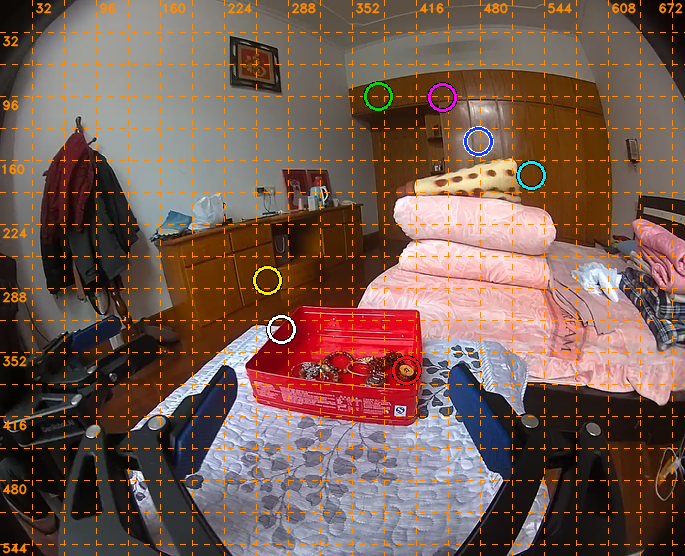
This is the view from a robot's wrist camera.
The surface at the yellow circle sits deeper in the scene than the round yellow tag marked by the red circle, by 5 feet.
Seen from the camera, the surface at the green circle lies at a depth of 10 feet.
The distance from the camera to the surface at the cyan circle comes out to 8 feet.
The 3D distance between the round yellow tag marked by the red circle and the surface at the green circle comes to 13 feet.
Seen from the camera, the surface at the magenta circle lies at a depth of 8 feet.
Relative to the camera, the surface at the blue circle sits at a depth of 8 feet.
